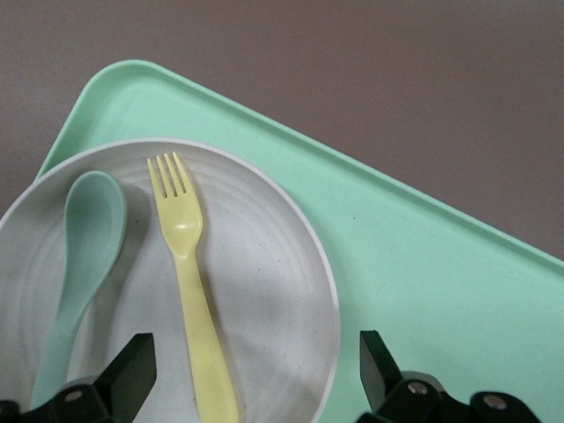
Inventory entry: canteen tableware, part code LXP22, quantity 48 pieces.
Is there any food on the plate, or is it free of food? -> No food can be seen on the plate.
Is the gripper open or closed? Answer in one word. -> Open
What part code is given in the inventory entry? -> The part code is LXP22.
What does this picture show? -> A pale grey plate with a grey-green spoon and a yellow fork on it sits on a mint green tray on a brown surface, with black gripper fingers at the bottom edge.
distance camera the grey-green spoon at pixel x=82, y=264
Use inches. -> Looking through the camera, the grey-green spoon at pixel x=82, y=264 is about 7.5 inches away.
